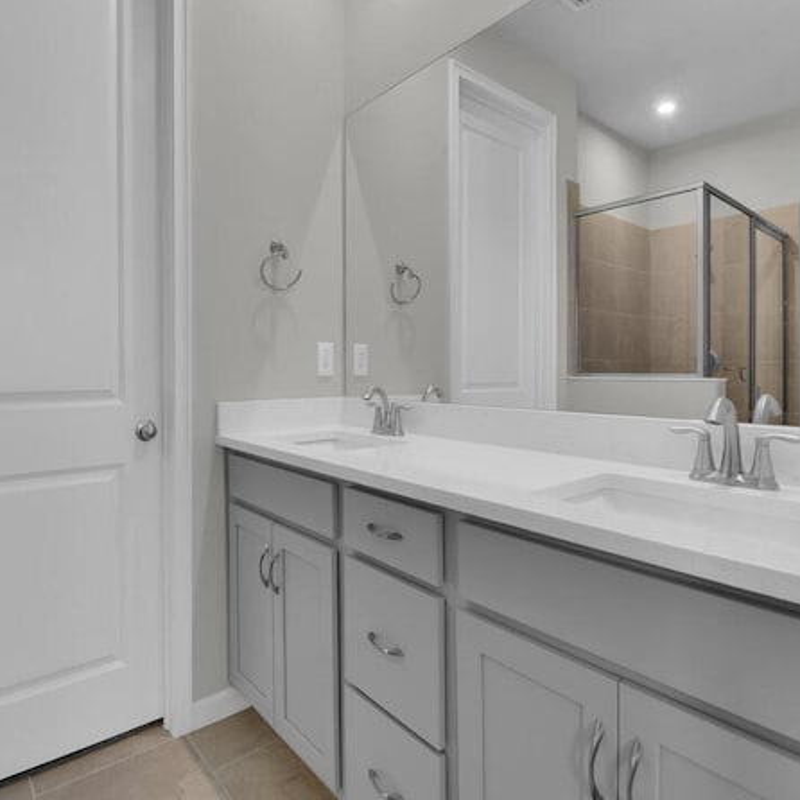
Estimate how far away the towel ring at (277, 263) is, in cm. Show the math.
Edges: (280, 241), (280, 292)
Real size ≈ 16.9 cm
Apparent size = 292 - 241 = 51 px
Focal length ≈ 570 px
Depth = focal length * real size / apparent size = 570 * 16.9 / 51 = 188.9 cm
